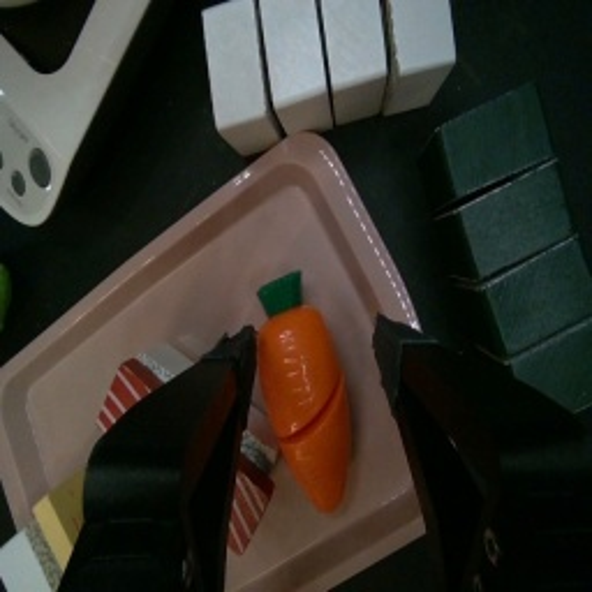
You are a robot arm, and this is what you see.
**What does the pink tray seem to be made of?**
It seems to be made of smooth, shiny plastic.

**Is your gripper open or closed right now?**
The gripper is open, with a gap between its two fingers.

**Who is nearer to the camera, the spot at (89, 172) or the spot at (287, 426)?**
the spot at (287, 426)

**Say the depth of the spot at (417, 165). No need to be exact.**
6 inches

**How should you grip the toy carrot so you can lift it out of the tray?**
Gently, across its sides

**Find how much deeper the pink board at pixel (350, 232) is than the spot at (408, 19) in this image. No need to be exact.**
1 inch

